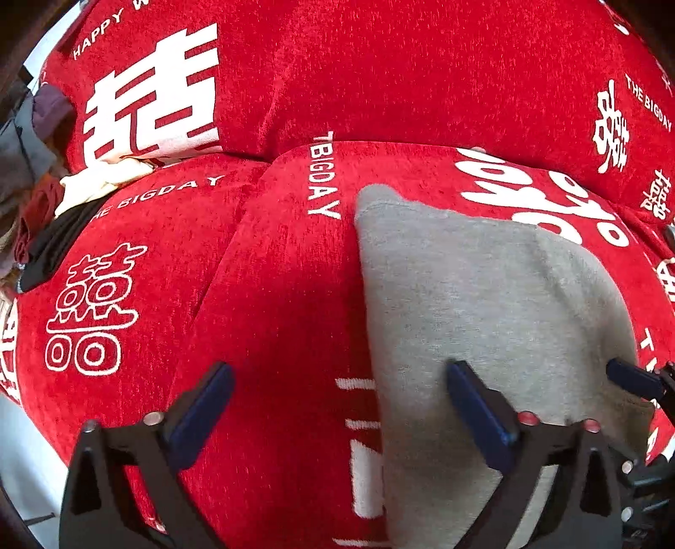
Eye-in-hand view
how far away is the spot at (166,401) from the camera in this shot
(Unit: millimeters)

approx. 174 millimeters

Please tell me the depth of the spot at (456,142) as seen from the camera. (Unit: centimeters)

approx. 33.5 centimeters

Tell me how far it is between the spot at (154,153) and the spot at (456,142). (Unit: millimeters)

approx. 519 millimeters

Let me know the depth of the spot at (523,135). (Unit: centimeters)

approx. 29.0 centimeters

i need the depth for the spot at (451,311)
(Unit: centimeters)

approx. 12.6 centimeters

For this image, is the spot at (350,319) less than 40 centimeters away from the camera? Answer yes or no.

yes

